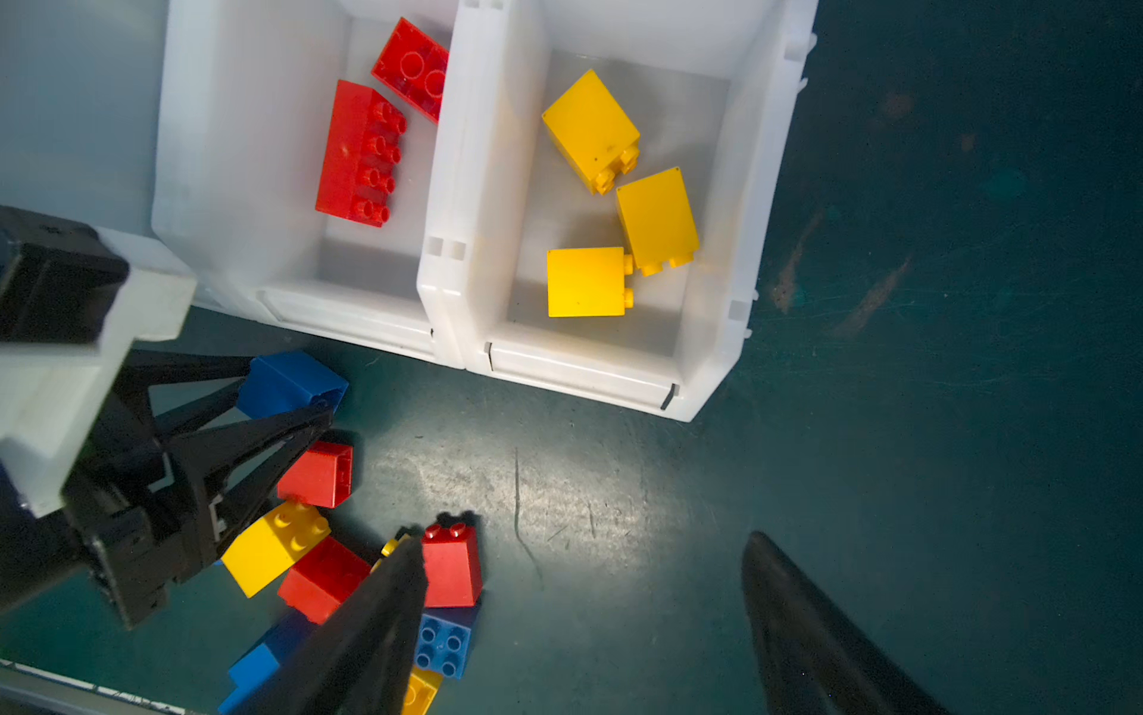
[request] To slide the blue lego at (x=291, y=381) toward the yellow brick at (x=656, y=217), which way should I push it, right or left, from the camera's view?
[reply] right
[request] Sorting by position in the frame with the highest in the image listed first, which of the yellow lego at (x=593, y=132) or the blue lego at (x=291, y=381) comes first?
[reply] the yellow lego
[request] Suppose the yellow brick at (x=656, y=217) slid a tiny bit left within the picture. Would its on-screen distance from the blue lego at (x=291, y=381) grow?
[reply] no
